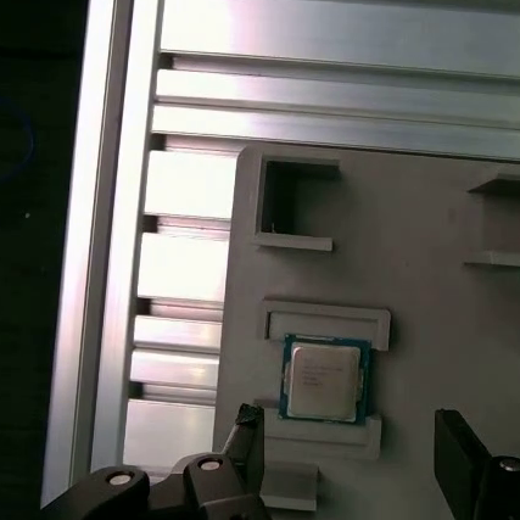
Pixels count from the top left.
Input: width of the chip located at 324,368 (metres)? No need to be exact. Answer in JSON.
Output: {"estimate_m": 0.04}
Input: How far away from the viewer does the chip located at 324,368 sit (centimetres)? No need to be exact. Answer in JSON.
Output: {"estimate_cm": 21}
